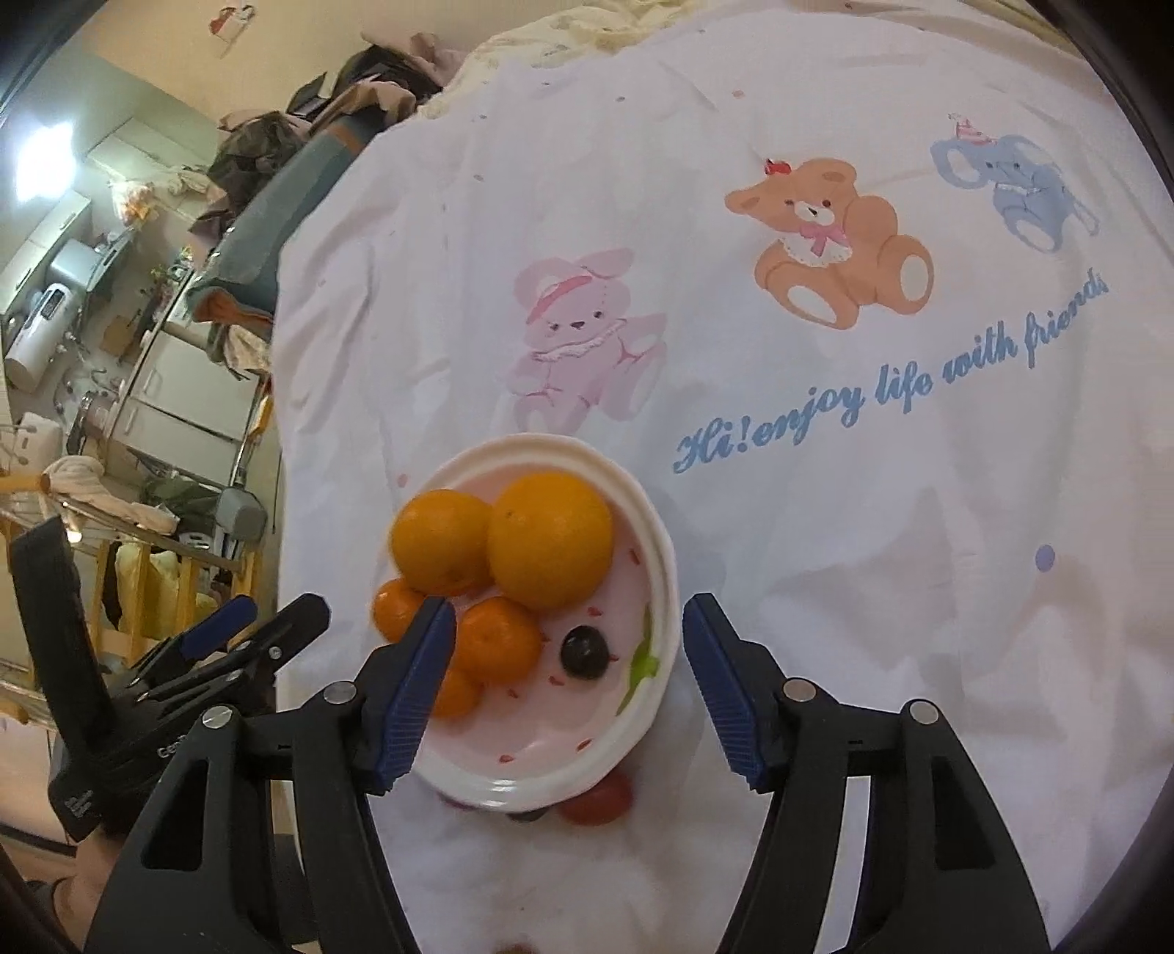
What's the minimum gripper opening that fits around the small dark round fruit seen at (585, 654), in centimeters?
2.3
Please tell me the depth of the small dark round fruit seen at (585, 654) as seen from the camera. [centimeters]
20.0
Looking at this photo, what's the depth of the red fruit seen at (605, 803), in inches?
6.4
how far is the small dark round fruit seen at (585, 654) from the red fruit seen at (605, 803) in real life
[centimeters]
7.1
